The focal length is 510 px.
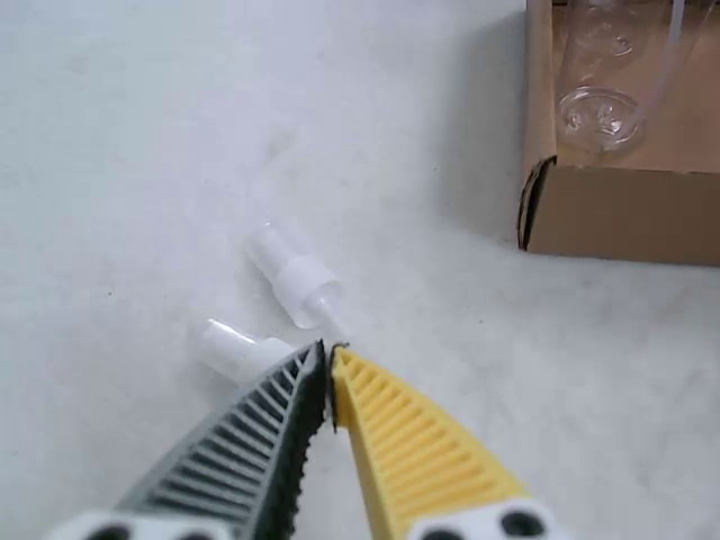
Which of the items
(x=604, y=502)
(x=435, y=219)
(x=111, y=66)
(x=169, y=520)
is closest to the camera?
(x=169, y=520)

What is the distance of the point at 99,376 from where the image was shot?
19.7 cm

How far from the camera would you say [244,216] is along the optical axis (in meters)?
0.228

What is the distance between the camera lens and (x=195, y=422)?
0.182 m

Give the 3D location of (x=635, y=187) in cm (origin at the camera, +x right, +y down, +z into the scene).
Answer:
(8.3, -2.5, 15.6)

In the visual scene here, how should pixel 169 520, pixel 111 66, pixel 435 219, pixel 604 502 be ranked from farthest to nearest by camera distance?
pixel 111 66 → pixel 435 219 → pixel 604 502 → pixel 169 520

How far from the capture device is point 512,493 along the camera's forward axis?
82mm

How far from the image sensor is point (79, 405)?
0.630 feet

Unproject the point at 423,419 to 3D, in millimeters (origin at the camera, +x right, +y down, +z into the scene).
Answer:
(12, 30, 102)

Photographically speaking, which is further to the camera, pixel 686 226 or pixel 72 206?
pixel 72 206

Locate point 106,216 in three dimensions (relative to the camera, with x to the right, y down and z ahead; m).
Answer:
(-0.120, -0.025, 0.240)

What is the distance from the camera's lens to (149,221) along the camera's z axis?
0.235m

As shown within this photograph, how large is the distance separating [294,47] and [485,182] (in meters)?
0.142

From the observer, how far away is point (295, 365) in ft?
0.412

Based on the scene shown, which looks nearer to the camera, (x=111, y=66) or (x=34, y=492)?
(x=34, y=492)

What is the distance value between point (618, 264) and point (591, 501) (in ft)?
0.278

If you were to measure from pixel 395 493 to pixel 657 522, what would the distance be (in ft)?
0.351

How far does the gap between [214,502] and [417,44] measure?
0.823 ft

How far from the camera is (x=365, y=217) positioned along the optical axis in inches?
8.58

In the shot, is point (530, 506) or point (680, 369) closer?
point (530, 506)

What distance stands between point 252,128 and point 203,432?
0.192 meters

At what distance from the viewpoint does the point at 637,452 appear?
15.7cm

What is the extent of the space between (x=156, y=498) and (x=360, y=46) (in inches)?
9.97
